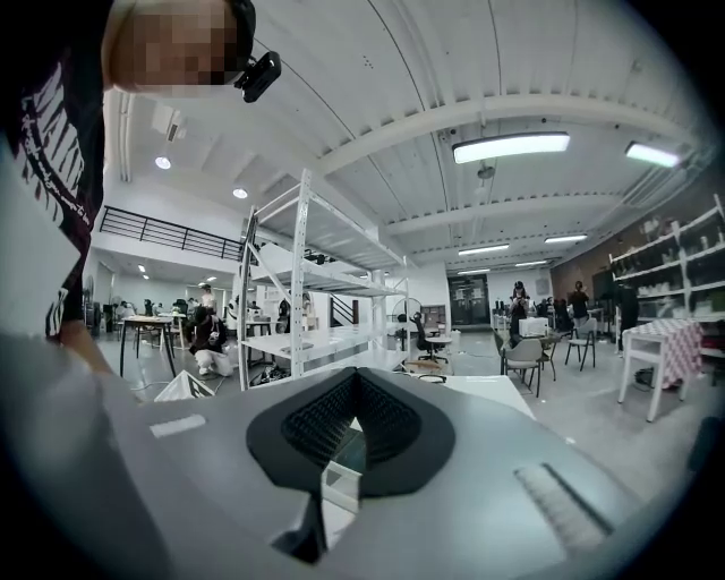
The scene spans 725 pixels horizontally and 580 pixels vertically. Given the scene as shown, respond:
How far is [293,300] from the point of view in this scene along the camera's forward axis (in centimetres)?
71.4

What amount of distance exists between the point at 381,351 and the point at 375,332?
1.09 meters

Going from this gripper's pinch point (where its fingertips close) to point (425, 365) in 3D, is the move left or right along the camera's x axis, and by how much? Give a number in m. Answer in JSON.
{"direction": "right", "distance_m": 0.634}

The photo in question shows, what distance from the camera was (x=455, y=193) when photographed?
7.303 feet

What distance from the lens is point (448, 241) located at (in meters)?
4.07

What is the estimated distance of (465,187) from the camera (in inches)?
81.97

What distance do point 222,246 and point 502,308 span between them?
982.7 centimetres

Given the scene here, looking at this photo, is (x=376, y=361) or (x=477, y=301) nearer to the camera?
(x=376, y=361)

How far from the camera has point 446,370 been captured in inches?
109.19

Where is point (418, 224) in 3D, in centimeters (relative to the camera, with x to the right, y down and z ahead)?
(107.6, -114.3, 301.9)

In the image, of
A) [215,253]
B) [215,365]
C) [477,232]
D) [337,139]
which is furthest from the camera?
[215,253]

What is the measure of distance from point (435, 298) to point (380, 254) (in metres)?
4.04

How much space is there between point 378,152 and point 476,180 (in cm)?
144.1

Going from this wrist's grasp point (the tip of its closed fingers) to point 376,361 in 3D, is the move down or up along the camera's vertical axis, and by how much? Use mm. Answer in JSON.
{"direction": "down", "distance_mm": 800}

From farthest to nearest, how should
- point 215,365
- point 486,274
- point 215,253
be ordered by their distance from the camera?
point 215,253 > point 486,274 > point 215,365

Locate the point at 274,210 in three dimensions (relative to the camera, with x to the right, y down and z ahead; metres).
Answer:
(-0.577, -0.506, 1.019)

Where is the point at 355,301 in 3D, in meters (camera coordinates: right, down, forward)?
(-0.197, 0.525, 5.519)

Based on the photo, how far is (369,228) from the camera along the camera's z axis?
9.507 feet

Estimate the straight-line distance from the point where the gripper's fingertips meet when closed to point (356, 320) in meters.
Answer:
5.42

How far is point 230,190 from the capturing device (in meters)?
4.34

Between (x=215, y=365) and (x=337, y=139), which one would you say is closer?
(x=337, y=139)

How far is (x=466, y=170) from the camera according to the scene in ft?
5.73

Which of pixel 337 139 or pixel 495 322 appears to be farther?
pixel 495 322

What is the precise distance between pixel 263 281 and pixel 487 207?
339.2cm

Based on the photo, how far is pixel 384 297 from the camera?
103.67 inches

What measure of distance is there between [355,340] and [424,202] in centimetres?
248.1

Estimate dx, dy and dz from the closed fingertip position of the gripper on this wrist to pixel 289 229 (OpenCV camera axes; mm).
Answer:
(-561, -500, 1155)
